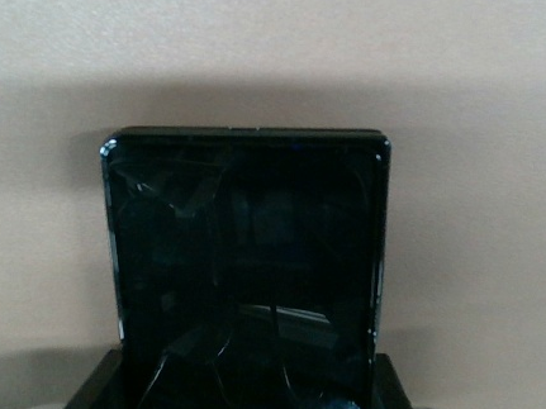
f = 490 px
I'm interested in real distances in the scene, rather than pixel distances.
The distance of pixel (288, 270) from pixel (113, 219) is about 46 millimeters.
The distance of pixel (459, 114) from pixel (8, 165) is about 132 millimeters.
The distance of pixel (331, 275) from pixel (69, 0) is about 96 millimeters.
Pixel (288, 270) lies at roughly 122 millimeters from the camera.
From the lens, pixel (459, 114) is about 150 millimeters away.
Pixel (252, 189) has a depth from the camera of 117 millimeters.
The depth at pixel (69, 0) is 123 millimeters.
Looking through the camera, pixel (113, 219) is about 124 millimeters away.
